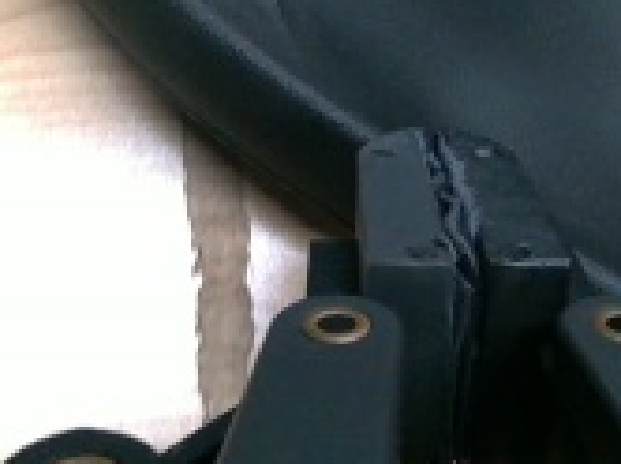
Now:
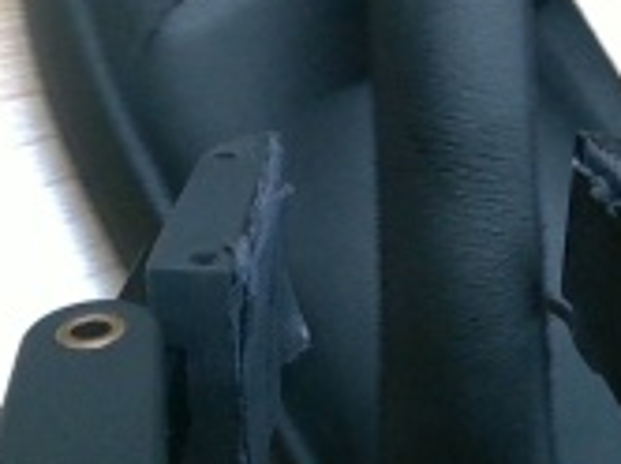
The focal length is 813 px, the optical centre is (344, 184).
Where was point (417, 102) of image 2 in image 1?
moved
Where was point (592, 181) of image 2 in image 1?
on the gripper
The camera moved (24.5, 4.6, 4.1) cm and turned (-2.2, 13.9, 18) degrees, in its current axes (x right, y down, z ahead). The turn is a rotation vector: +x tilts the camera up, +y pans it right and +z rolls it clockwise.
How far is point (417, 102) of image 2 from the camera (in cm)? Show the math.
Same point in image 1: it moved, so can't triangulate
Estimated depth ≈ 11.8 cm
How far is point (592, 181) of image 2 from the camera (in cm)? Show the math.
Same point in image 1: it moves with the camera, so can't triangulate
Estimated depth ≈ 10.1 cm
